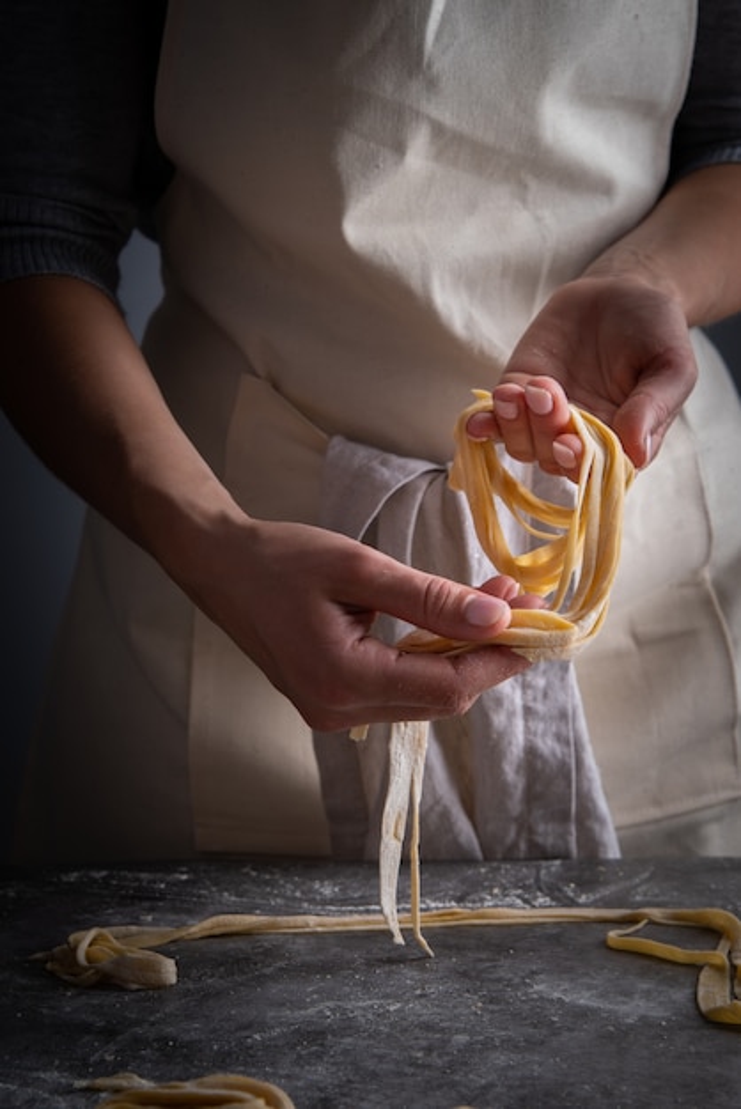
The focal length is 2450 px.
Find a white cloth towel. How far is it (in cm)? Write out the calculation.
Position in the image: (484, 748)
Endpoints: (367, 447), (516, 858)
Apparent span = sqrt((516 - 367)^2 + (858 - 447)^2) = 437 px
True span ≈ 25.0 cm
Depth = focal length * true span / apparent span = 2450 * 25.0 / 437 = 140.2 cm
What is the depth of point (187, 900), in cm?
135.6
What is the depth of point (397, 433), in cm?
143.0
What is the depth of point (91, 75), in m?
1.44
